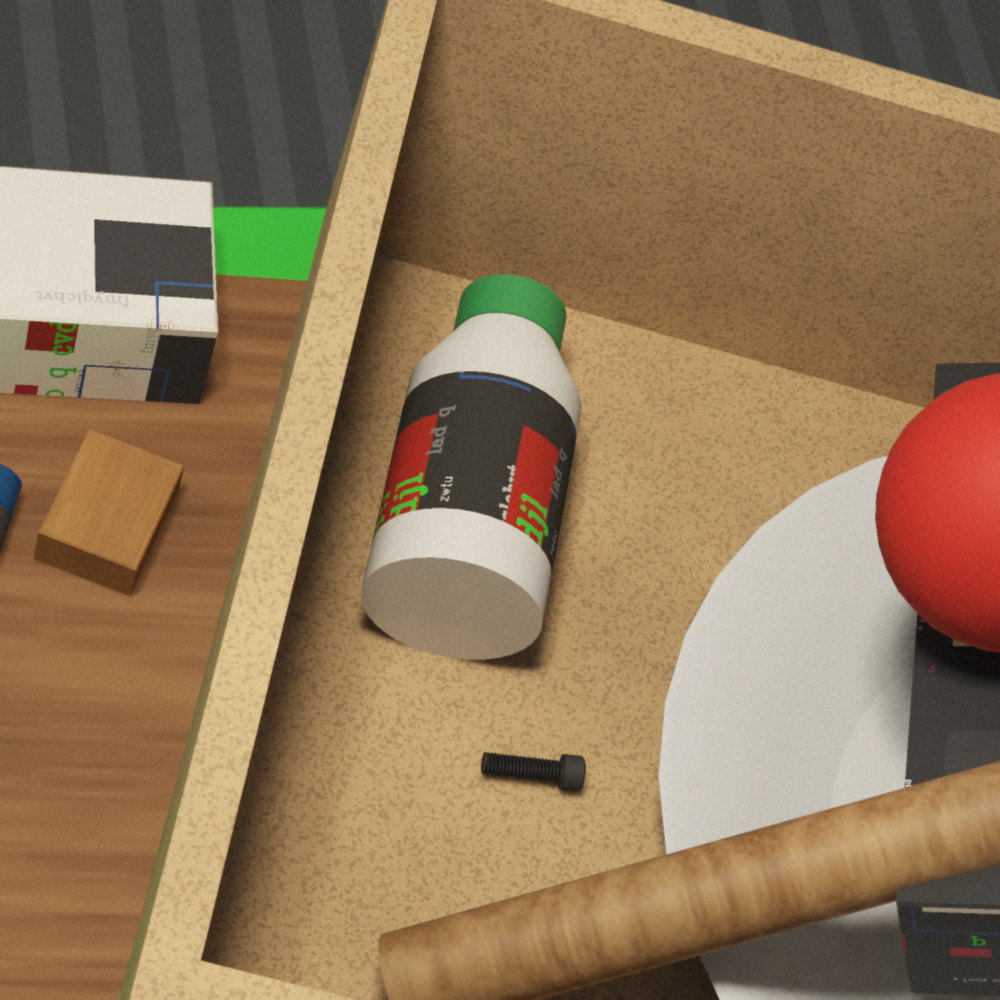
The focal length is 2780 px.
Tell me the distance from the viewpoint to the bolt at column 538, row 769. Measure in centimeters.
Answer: About 71.3 centimetres
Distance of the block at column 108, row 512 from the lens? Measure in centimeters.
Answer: About 71.8 centimetres
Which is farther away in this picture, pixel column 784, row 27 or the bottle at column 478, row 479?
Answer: Pixel column 784, row 27
